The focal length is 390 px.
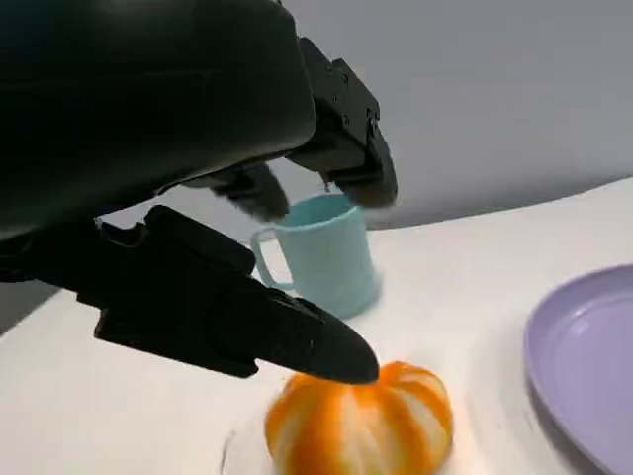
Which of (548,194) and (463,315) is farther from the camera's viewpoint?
(548,194)

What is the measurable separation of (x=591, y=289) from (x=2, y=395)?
0.473 m

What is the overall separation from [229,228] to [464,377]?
35.6 cm

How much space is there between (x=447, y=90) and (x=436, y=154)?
0.210 ft

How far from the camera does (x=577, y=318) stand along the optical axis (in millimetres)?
234

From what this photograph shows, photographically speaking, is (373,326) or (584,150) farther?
(584,150)

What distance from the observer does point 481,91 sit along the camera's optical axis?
14.66 inches

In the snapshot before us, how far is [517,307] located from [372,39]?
26.8 centimetres

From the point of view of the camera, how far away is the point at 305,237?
10.73 inches

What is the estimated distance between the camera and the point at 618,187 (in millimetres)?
374

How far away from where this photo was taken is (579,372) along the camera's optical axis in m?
0.204

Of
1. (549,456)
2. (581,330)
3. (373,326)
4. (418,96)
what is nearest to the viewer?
(549,456)

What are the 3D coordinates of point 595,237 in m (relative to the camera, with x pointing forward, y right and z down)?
(0.314, 0.223, -0.001)

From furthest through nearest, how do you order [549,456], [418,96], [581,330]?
[418,96] → [581,330] → [549,456]

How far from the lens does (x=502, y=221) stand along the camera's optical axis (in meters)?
0.379

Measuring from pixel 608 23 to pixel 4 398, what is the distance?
0.617 metres

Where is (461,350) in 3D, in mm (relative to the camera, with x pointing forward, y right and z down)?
(249, 89, 72)

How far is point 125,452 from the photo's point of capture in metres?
0.242

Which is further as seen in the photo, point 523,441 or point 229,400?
point 229,400

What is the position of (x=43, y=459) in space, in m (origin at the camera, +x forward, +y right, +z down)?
(0.258, -0.186, 0.148)

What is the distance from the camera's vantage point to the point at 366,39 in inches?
14.26

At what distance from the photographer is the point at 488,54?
1.171 ft

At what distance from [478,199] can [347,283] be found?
212mm
